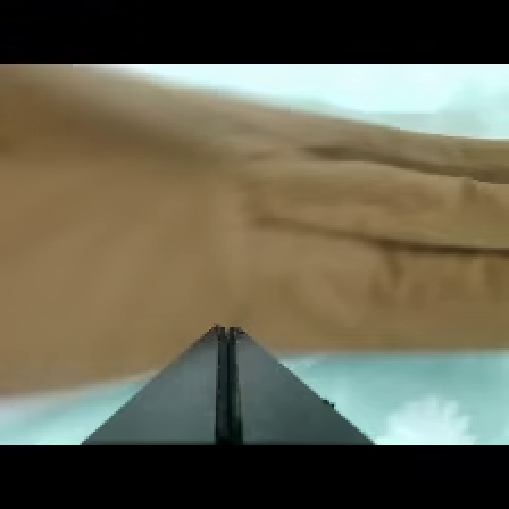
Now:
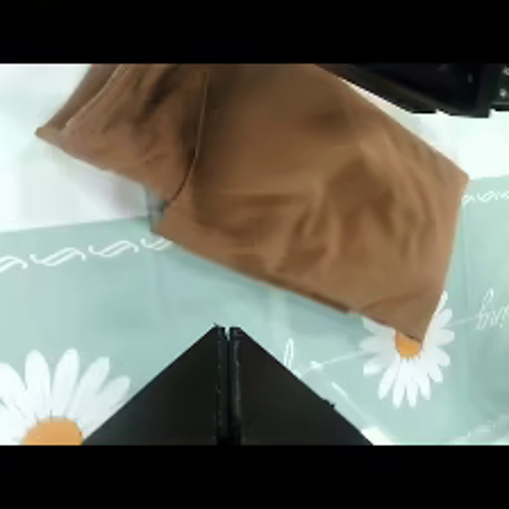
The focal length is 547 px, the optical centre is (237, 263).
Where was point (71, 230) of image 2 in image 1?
out of view
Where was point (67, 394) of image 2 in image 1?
out of view
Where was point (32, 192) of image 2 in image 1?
out of view
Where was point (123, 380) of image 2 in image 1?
out of view
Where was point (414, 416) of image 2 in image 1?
out of view
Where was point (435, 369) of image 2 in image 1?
out of view
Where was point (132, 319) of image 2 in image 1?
out of view
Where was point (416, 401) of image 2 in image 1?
out of view
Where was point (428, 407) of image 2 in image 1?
out of view
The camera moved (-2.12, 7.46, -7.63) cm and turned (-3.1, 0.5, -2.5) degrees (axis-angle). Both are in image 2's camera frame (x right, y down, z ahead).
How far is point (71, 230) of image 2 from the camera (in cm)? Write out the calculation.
Same point in image 1: out of view, so can't triangulate
Depth by eye ≈ 33.3 cm
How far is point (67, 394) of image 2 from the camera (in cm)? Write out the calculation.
Same point in image 1: out of view, so can't triangulate
Depth by eye ≈ 33.2 cm
